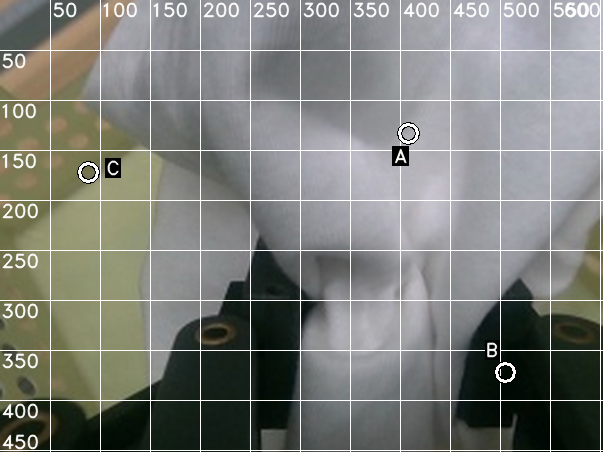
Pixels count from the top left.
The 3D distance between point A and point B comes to 1.6 inches.
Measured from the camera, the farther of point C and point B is point C.
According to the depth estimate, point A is 3.2 inches from the camera.
